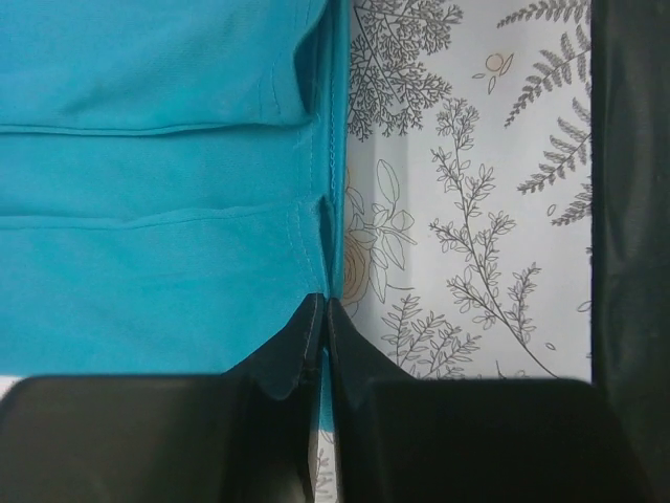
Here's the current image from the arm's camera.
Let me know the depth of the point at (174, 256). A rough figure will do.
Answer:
~0.19 m
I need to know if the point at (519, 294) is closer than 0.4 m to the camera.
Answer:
Yes
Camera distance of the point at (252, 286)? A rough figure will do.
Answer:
~0.18 m
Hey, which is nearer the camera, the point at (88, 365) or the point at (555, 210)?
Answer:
The point at (555, 210)
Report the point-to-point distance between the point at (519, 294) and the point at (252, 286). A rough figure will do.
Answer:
~0.12 m
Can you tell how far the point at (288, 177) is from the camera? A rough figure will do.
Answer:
~0.18 m
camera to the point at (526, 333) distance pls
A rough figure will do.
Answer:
~0.18 m
